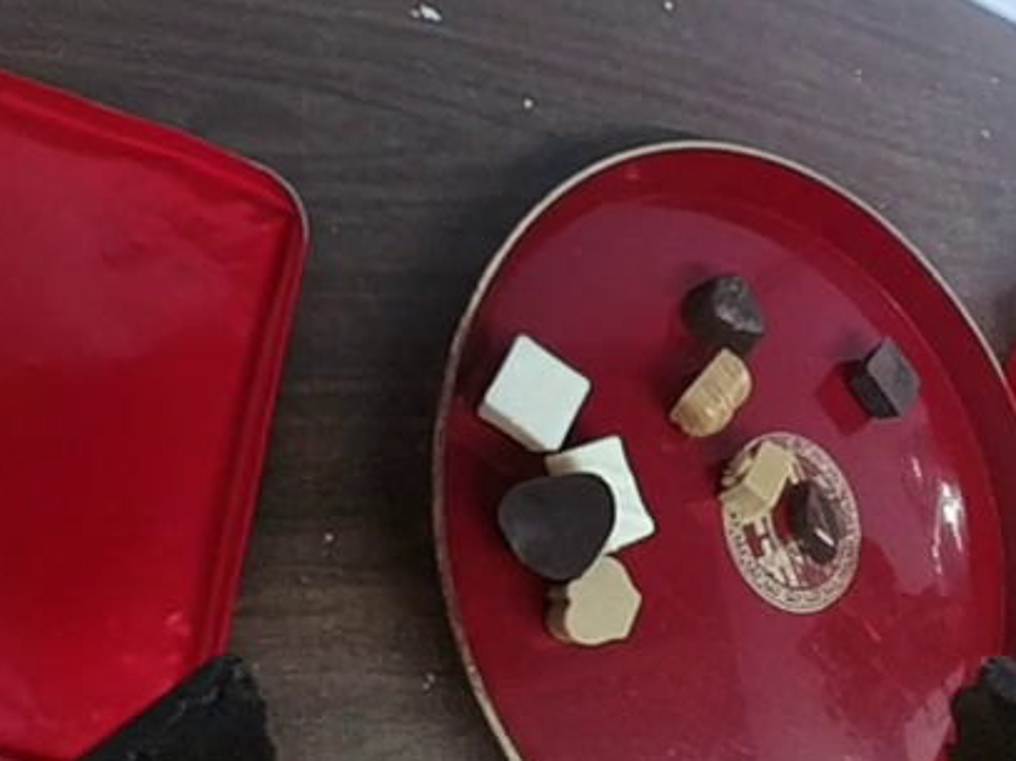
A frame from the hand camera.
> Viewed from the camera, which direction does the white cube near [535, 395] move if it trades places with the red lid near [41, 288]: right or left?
left
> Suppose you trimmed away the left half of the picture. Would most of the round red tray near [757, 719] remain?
yes
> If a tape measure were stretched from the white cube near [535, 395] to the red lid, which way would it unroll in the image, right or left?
left
